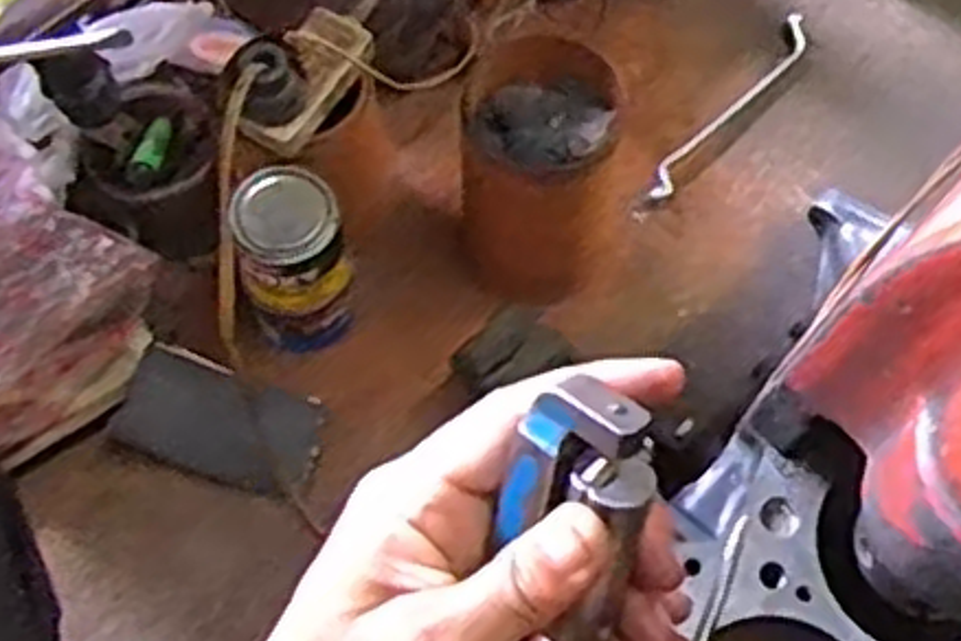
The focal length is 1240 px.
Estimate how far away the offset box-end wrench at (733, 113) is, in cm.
100.3
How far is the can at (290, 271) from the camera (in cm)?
84.9
